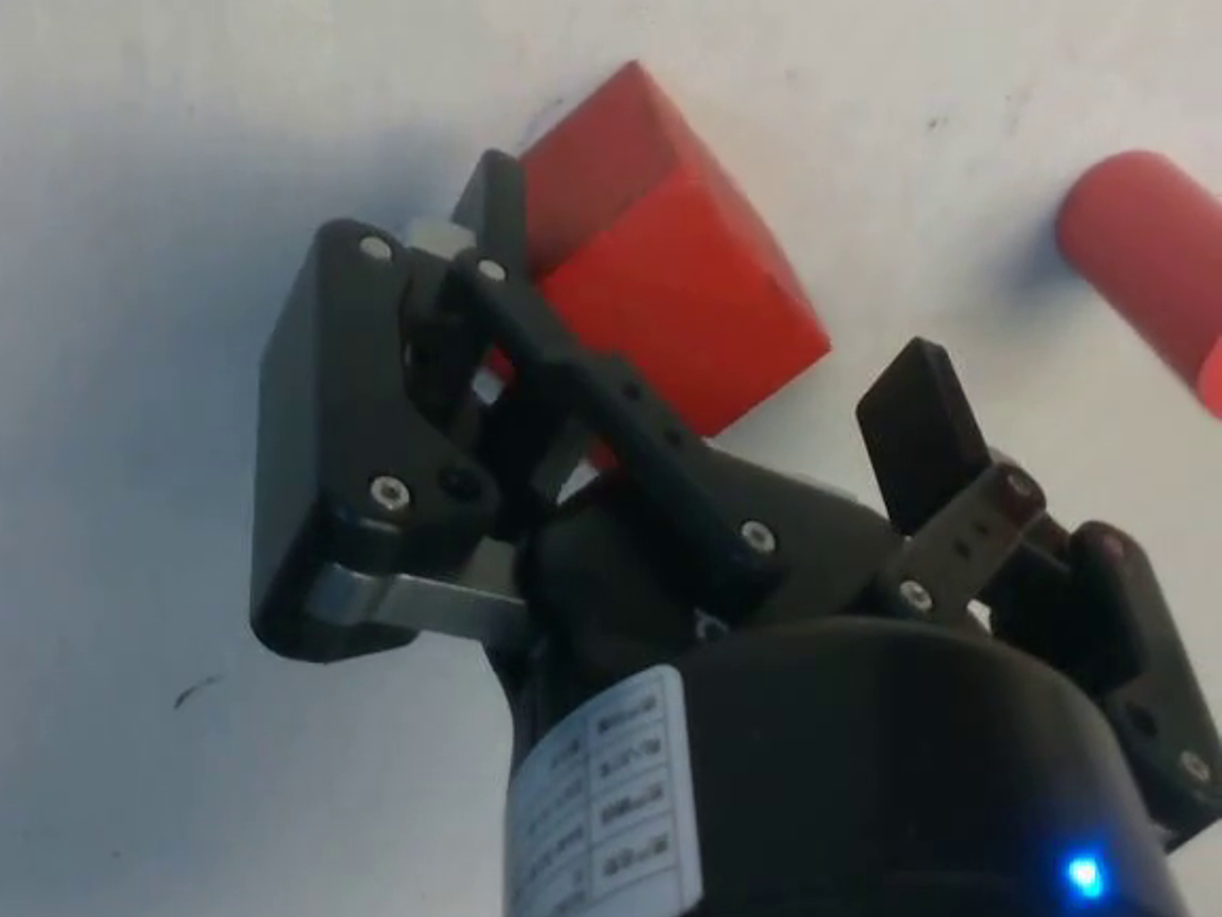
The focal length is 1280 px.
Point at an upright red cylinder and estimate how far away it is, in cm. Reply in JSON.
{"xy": [1148, 244], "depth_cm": 25.8}
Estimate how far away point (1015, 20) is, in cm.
25.5
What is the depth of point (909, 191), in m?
0.275
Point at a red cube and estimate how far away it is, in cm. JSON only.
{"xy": [651, 204], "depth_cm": 21.5}
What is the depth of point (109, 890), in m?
0.381
